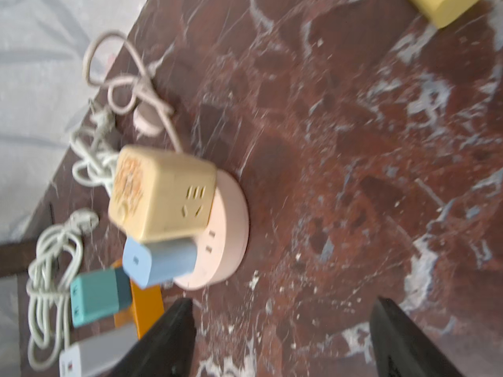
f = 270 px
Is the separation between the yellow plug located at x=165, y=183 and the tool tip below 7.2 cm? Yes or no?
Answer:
no
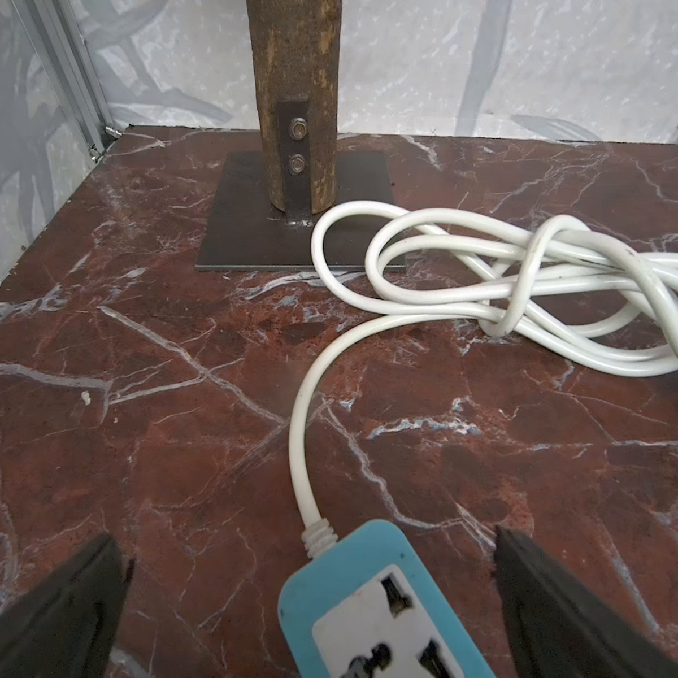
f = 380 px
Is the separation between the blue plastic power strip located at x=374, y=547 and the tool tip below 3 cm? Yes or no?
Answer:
no
